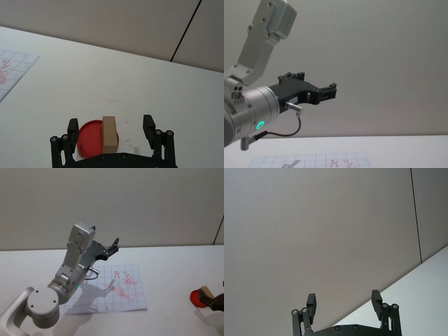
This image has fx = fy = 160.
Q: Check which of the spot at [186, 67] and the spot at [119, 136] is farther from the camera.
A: the spot at [186, 67]
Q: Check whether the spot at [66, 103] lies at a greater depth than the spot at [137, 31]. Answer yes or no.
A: no
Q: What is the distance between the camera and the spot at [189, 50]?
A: approx. 396 mm
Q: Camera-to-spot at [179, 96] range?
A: approx. 338 mm
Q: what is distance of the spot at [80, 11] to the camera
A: approx. 384 mm
